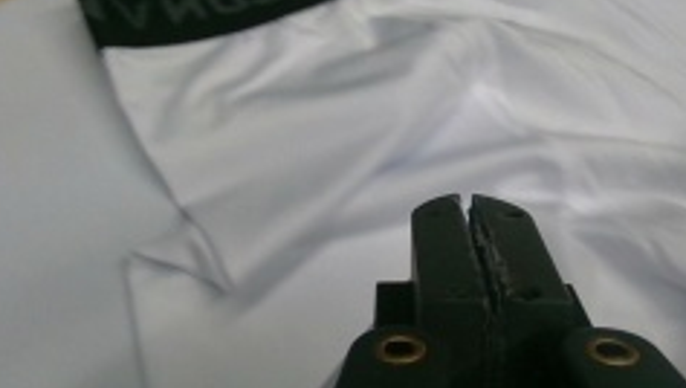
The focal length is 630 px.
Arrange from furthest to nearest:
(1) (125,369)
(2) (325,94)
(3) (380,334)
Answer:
(2) (325,94), (1) (125,369), (3) (380,334)

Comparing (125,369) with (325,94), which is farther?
(325,94)

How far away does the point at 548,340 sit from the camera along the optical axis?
7.8cm

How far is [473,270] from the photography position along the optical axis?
0.289 ft

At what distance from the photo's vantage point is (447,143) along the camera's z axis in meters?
0.25

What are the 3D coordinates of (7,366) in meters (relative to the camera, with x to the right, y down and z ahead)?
(-0.098, 0.051, 0.195)

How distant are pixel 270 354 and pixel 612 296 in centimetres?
12.4

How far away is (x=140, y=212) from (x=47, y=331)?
0.156ft

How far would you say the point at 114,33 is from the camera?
9.94 inches

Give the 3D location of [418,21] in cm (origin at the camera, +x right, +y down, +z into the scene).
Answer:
(3.5, -7.9, 28.9)

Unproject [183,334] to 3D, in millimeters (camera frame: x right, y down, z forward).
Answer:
(-49, 44, 202)

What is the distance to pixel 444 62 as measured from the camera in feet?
0.86

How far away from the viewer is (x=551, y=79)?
0.892 feet

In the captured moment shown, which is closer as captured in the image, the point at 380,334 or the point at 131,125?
the point at 380,334

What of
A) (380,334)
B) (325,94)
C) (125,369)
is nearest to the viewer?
(380,334)

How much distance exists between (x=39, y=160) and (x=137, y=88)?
0.04 m

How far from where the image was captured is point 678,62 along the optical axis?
0.29 metres

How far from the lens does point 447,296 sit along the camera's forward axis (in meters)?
0.08

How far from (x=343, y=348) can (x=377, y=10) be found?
0.526 ft

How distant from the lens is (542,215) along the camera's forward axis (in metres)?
0.24

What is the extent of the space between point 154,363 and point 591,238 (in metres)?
0.16

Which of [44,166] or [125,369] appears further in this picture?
[44,166]

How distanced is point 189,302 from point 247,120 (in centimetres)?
7.2
